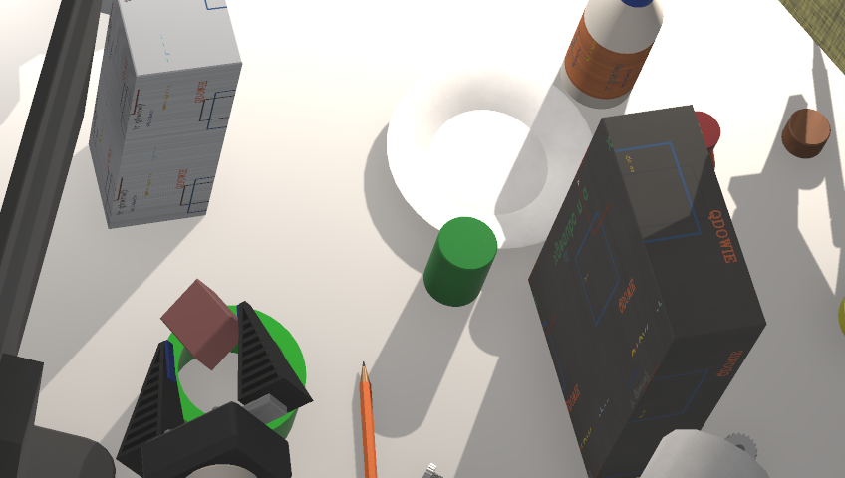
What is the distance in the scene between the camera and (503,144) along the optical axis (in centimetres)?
225.8

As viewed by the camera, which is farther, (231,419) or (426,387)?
(426,387)

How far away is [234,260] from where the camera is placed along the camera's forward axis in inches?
85.71

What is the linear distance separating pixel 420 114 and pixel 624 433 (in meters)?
0.321

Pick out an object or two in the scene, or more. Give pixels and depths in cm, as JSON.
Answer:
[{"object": "box", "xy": [644, 290], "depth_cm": 197.7}]

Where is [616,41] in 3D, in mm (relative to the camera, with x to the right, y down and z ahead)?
(141, -144, 2209)

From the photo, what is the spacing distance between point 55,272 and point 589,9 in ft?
1.417

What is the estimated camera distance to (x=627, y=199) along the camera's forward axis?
198.2 centimetres

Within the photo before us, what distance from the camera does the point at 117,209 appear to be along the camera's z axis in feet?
7.041

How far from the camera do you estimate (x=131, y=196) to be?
2134mm

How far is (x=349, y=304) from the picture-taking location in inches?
85.71

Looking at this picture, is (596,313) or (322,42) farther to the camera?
(322,42)

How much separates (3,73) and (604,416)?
20.06 inches

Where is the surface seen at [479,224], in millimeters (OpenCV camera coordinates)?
(41, -10, 2159)

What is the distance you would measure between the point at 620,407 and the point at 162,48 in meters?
0.392

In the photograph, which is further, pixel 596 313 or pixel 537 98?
pixel 537 98

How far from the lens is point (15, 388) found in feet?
5.886

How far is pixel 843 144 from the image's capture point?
231.6 centimetres
